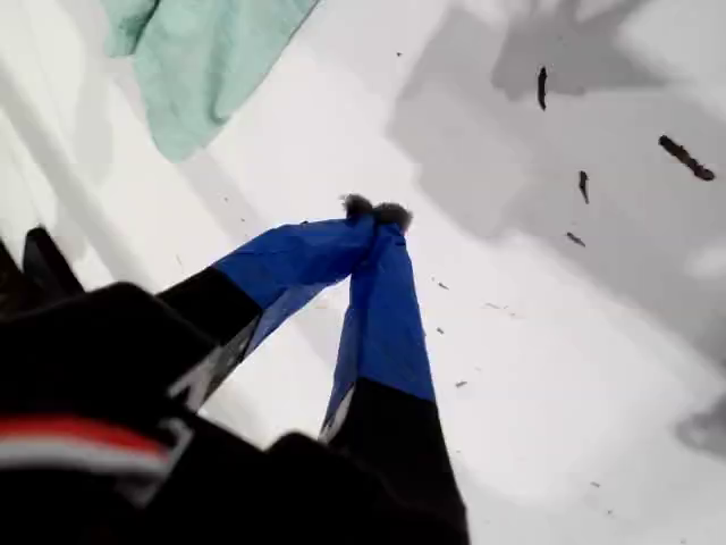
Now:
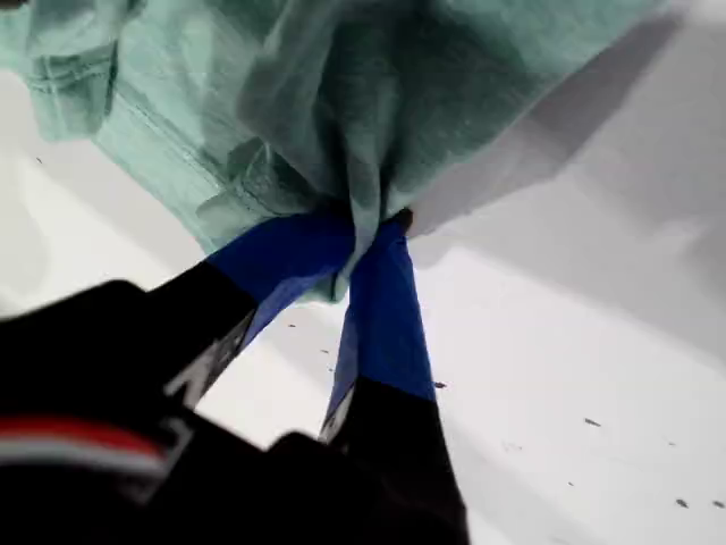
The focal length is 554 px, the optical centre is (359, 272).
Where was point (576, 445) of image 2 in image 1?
[436, 345]
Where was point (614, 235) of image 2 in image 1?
[440, 149]
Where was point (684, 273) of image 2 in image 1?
[479, 180]
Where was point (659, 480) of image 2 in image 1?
[488, 380]
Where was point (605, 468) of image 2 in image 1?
[455, 368]
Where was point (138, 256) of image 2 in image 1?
[187, 171]
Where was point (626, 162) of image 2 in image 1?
[440, 93]
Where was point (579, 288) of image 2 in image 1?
[426, 195]
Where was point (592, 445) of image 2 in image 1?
[446, 344]
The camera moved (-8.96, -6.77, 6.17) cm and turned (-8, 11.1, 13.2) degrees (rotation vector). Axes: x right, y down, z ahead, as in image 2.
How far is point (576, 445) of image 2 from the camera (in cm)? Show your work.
In image 1: (436, 345)
Lens distortion: small
With the camera's turn undone = (436, 345) rotated by (8, -11.1, -13.2) degrees = (334, 260)
Shift in x = 334 - 576 = -242 px
Pixels from centre = 334 - 359 = -25 px
Depth = (focal length * move right - pixels from centre * move ahead) / shift = (554 * (-8.96) - (-25) * 6.17) / (-242) = (-4963.84 - (-154.25)) / (-242) = -4809.59 / (-242) = 19.9 cm
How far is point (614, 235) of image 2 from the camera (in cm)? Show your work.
In image 1: (440, 149)
Lens distortion: small
With the camera's turn undone = (440, 149) rotated by (8, -11.1, -13.2) degrees = (293, 62)
Shift in x = 293 - 614 = -321 px
Pixels from centre = 293 - 359 = -66 px
Depth = (focal length * move right - pixels from centre * move ahead) / shift = (554 * (-8.96) - (-66) * 6.17) / (-321) = (-4963.84 - (-407.22)) / (-321) = -4556.62 / (-321) = 14.2 cm
